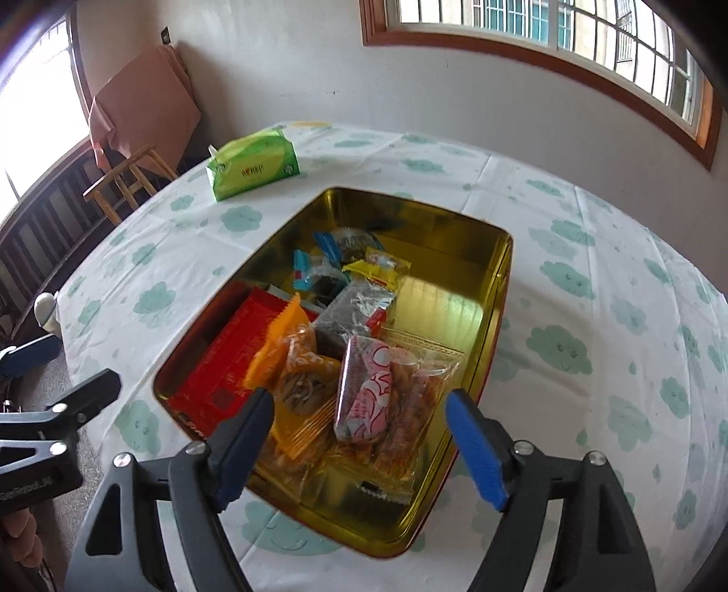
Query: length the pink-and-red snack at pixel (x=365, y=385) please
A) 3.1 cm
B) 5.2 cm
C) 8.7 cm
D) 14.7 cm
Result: B
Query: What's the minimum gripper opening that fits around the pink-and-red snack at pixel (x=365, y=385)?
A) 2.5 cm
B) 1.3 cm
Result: A
